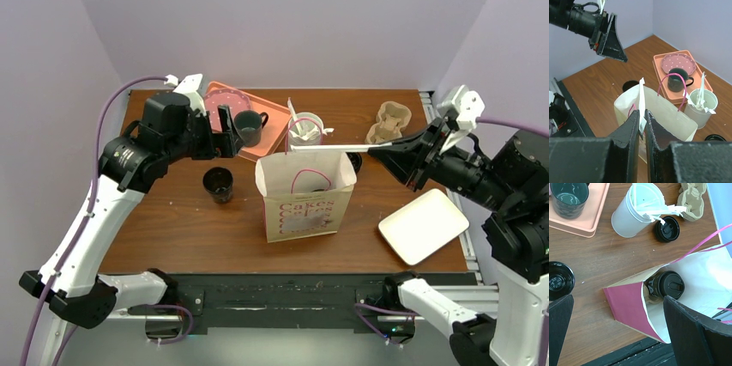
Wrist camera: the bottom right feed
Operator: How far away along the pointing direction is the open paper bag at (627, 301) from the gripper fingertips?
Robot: 88 mm
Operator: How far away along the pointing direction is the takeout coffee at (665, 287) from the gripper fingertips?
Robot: 171 mm
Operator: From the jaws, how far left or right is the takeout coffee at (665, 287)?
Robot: right by 117 mm
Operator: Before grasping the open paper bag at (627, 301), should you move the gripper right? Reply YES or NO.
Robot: YES
